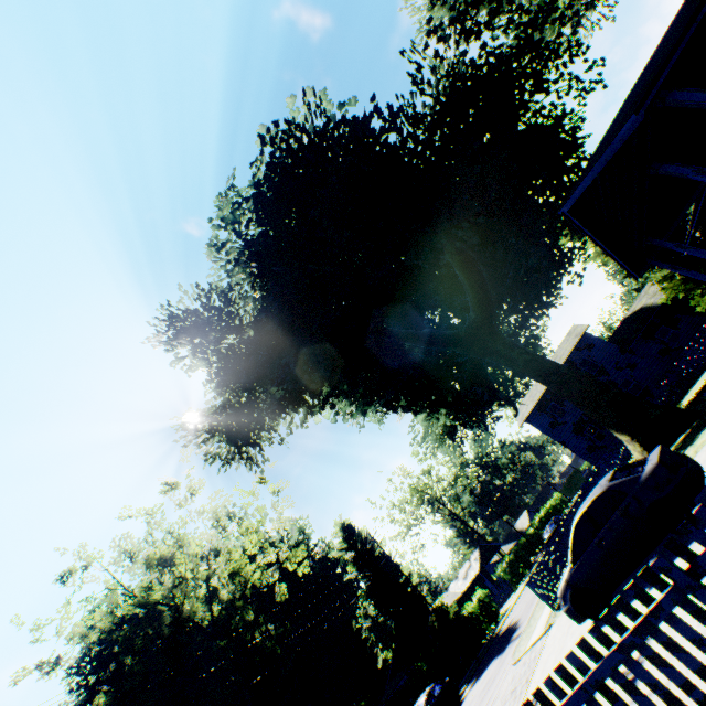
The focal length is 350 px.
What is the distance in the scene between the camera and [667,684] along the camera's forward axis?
4594mm

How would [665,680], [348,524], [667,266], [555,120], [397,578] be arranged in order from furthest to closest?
[348,524] > [397,578] > [555,120] > [667,266] > [665,680]

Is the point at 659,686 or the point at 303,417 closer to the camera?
the point at 659,686

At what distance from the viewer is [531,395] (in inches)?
1470

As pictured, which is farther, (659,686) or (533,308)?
(533,308)

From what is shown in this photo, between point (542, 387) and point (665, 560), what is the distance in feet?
116

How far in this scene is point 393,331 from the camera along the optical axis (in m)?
19.3

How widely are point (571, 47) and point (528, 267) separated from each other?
9.21 meters

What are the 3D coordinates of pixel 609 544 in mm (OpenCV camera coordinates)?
(5960, 4448, 8203)

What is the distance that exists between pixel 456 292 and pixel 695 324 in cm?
2183

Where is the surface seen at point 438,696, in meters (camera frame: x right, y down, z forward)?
(4.90, 19.68, 20.22)

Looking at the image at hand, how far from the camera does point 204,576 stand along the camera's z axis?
23188 mm

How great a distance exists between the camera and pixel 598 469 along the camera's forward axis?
26234 millimetres

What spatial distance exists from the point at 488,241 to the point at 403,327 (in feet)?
27.8

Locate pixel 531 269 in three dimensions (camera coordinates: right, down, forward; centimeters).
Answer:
(963, -450, 1908)

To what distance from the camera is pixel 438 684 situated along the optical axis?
21016 millimetres

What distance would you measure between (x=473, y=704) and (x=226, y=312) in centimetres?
2179

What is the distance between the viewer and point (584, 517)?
28.8 ft

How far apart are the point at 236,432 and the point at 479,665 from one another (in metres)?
24.1

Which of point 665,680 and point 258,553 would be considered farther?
point 258,553

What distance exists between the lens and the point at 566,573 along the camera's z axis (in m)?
8.94

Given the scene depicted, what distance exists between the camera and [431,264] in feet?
74.8

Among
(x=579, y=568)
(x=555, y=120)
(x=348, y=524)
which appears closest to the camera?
(x=579, y=568)
